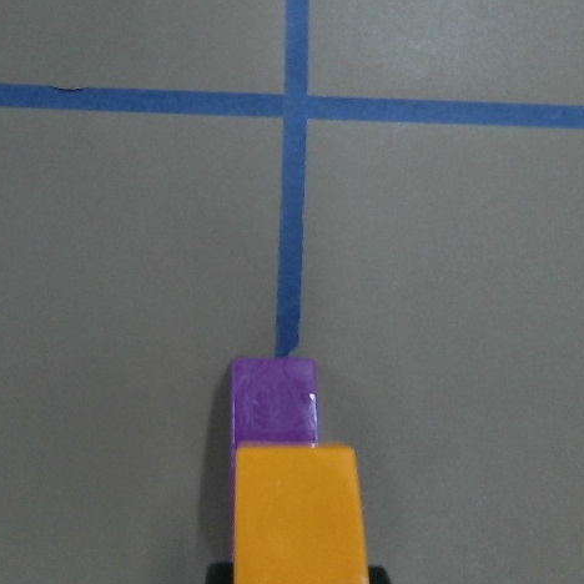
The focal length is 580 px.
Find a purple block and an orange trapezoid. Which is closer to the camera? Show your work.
Purple block: pixel (276, 396), depth ≈ 20.2 cm
Orange trapezoid: pixel (298, 511), depth ≈ 14.8 cm
Depths: 14.8 < 20.2
Answer: orange trapezoid
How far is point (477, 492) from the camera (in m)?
0.230
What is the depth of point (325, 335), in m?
0.234
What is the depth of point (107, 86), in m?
0.242
